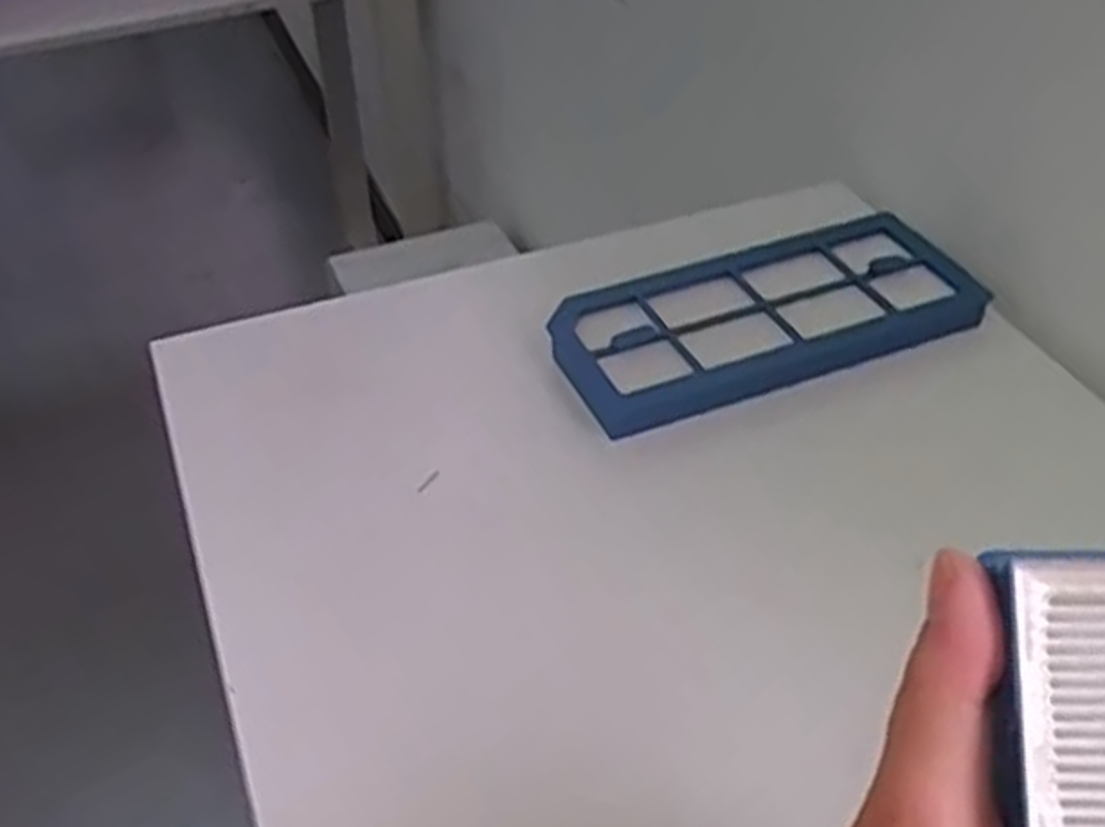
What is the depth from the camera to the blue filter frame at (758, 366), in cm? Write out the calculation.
Edges: (567, 381), (956, 263)
Actual size parallel to the image plane ≈ 19.5 cm
Size in pixels = √((956 - 567)² + (381 - 263)²) = 407 px
Focal length ≈ 1120 px
Distance from the camera = focal length · actual size / size in pixels = 1120 · 19.5 / 407 = 53.7 cm
